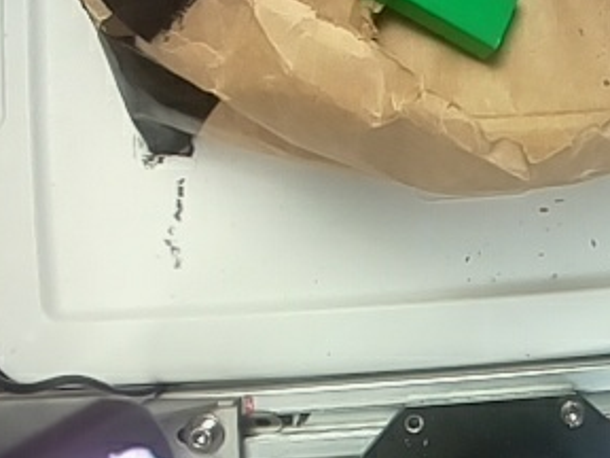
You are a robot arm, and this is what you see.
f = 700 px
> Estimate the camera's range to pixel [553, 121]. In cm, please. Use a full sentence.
The depth of pixel [553, 121] is 26.6 centimeters.
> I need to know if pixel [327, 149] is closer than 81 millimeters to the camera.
No.
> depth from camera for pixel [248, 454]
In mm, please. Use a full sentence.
Seen from the camera, pixel [248, 454] lies at a depth of 282 millimeters.
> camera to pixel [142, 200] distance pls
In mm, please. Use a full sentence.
From the lens, pixel [142, 200] is about 297 millimeters away.
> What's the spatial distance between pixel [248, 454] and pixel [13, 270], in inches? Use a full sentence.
Pixel [248, 454] and pixel [13, 270] are 4.9 inches apart.
